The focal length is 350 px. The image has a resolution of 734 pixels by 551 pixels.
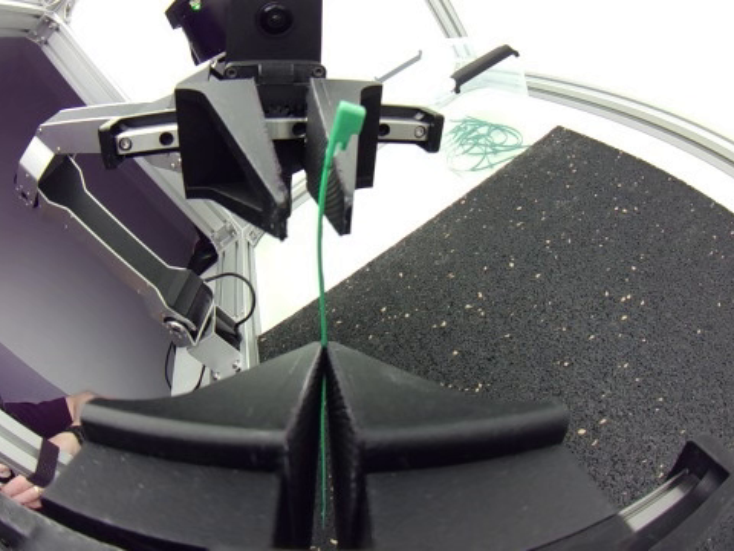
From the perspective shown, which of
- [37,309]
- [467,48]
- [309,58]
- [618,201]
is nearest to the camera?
[309,58]

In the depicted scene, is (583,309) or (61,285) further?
(61,285)

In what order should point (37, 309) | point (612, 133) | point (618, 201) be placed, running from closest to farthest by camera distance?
point (618, 201), point (612, 133), point (37, 309)

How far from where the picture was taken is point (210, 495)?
3.3 centimetres

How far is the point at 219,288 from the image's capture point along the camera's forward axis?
64.2 cm

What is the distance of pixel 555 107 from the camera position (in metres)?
0.519

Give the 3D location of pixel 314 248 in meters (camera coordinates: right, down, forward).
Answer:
(-0.095, -0.048, 0.625)

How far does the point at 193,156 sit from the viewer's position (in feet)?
0.400

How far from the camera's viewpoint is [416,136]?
16.2 centimetres

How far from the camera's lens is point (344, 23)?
617 mm

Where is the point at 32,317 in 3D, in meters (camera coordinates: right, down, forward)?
(-1.285, 0.191, 0.876)

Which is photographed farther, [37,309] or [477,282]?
[37,309]

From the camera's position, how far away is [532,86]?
0.561m

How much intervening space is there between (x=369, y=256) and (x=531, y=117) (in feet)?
1.306

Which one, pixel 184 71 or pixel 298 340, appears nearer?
pixel 298 340

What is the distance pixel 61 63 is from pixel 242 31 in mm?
722

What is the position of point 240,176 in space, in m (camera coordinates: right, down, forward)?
(-0.050, -0.040, 0.130)

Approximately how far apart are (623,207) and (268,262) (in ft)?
2.034

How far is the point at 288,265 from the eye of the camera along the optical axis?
0.636 metres

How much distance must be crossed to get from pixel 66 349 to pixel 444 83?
60.57 inches

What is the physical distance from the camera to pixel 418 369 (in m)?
0.344

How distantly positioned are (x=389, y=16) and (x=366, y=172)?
72.3cm

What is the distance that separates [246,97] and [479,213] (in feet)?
1.276
